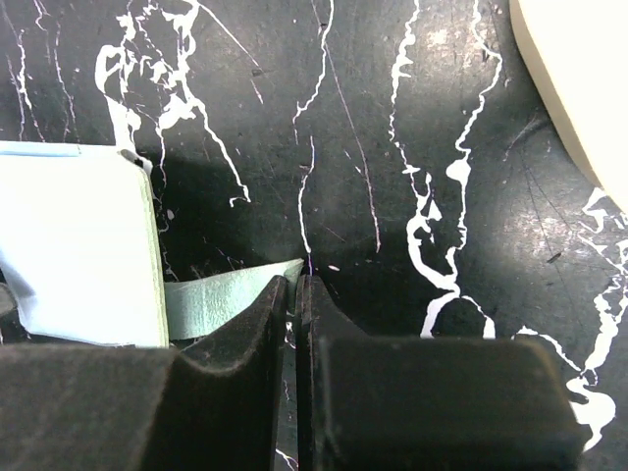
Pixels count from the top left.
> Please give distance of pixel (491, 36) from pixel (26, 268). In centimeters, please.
They're about 23.2 cm apart.
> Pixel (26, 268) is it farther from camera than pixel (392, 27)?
Yep
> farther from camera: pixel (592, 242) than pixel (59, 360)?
Yep
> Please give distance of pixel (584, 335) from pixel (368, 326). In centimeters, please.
It comes to 7.1 cm.
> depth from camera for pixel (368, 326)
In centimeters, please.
Somewhere near 15.1 cm.
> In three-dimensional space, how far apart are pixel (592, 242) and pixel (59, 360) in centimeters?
My estimate is 13.2 cm.
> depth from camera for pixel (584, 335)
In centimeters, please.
It's about 12.2 cm away.
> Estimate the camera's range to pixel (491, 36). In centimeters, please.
Somewhere near 10.8 cm.
